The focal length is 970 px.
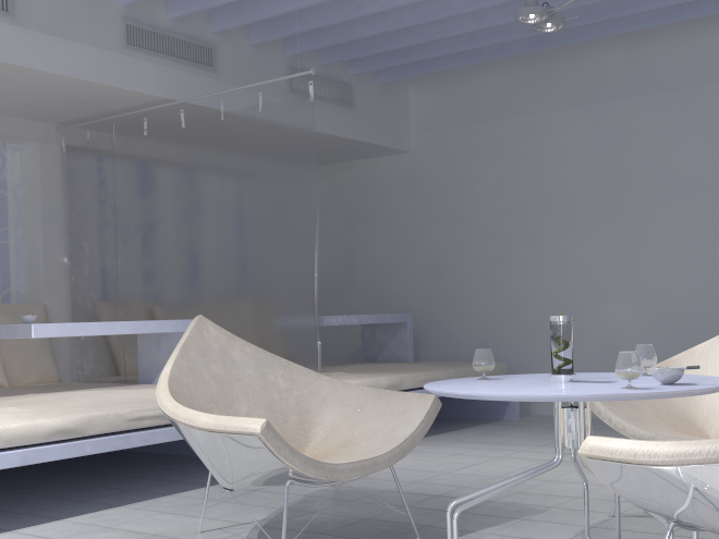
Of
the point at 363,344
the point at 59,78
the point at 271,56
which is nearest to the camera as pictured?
the point at 59,78

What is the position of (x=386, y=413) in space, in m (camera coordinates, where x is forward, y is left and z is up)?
(3.23, -0.09, -0.48)

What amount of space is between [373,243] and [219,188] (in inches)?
105

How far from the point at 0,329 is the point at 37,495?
857mm

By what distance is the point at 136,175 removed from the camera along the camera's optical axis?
5.60 m

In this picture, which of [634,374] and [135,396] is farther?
[135,396]

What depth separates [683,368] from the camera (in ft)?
8.14

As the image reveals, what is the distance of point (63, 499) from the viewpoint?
401cm

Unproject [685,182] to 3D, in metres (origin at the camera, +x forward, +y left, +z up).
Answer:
(6.36, -2.10, 0.56)

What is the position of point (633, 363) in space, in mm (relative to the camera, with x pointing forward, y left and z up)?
(2389, -671, -231)

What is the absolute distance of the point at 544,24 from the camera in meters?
5.29

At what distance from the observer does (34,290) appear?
593cm

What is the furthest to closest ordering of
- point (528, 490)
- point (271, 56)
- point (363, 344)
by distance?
point (363, 344), point (271, 56), point (528, 490)

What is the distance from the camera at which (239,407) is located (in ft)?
10.5

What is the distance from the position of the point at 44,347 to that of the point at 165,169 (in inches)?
51.4

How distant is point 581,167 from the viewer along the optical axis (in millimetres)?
6768

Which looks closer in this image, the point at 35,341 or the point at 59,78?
the point at 59,78

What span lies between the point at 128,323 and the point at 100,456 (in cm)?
94

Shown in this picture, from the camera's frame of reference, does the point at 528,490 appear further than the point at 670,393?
Yes

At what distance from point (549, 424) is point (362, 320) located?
1.40 metres

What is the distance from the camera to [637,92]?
21.5 feet

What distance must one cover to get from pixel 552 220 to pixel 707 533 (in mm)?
3938

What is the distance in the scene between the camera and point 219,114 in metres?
5.23
